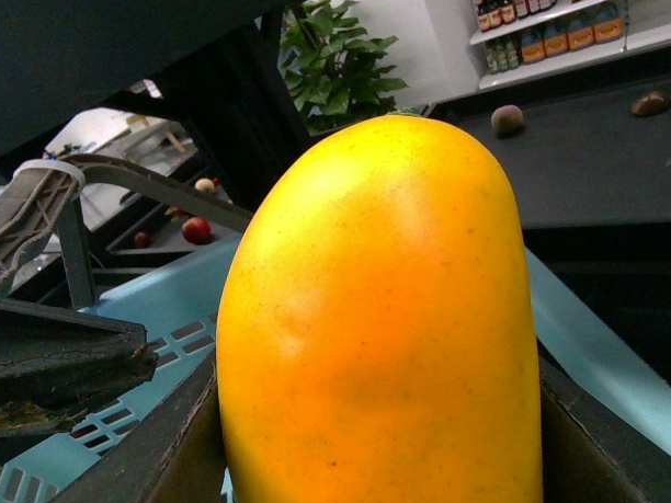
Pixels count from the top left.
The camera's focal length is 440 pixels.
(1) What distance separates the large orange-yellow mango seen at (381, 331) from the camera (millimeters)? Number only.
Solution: 63
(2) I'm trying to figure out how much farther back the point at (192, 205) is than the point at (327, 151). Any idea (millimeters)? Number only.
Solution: 182
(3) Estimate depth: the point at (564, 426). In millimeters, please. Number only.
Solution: 73
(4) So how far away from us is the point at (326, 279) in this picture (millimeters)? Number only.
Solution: 66
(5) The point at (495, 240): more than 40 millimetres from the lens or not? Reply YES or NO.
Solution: YES
